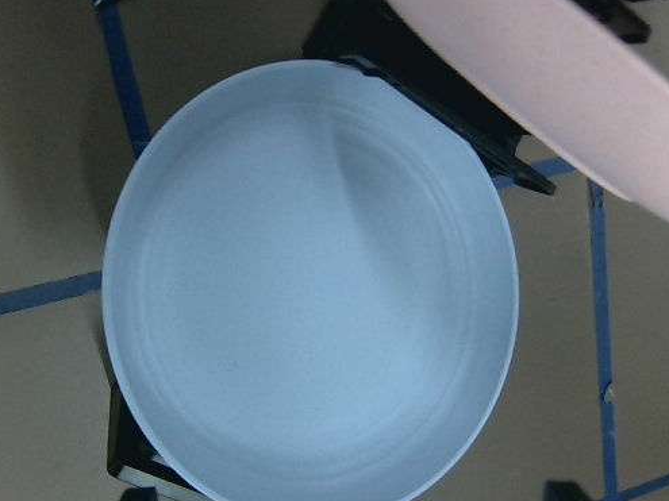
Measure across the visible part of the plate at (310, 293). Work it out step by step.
Real span: about 20.0 cm
Opposite edges: (133, 170), (481, 424)
Span in the image = sqrt((481 - 133)^2 + (424 - 170)^2) = 431 px
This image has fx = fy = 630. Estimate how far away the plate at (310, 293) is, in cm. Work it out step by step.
Distance = focal length * real span / span in the image = 630 * 20.0 / 431 = 29.2 cm
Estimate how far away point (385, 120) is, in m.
0.29
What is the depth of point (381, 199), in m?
0.31
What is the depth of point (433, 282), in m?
0.33
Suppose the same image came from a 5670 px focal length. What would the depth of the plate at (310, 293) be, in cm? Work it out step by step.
Distance = focal length * real span / span in the image = 5670 * 20.0 / 431 = 263.1 cm
